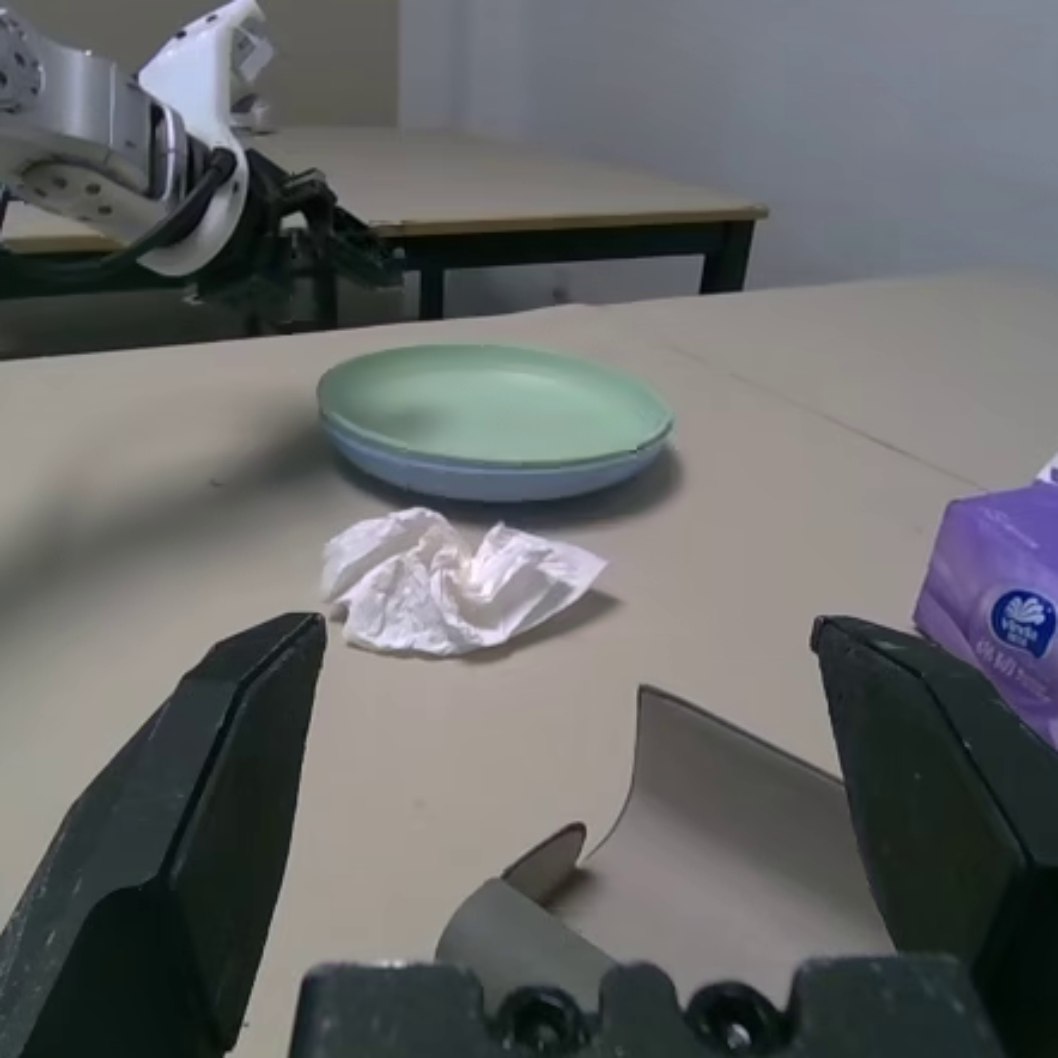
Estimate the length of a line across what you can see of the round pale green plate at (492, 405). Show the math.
Physical size: about 18.8 cm
Opposite edges: (319, 397), (670, 414)
Size in pixels = sqrt((670 - 319)^2 + (414 - 397)^2) = 351 px
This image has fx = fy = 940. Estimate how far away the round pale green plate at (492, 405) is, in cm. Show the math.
Depth = focal length * physical size / size in pixels = 940 * 18.8 / 351 = 50.3 cm
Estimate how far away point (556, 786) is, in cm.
29.1
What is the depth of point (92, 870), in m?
0.08
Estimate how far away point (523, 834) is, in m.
0.27
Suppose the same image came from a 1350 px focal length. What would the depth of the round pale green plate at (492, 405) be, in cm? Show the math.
Depth = focal length * physical size / size in pixels = 1350 * 18.8 / 351 = 72.3 cm
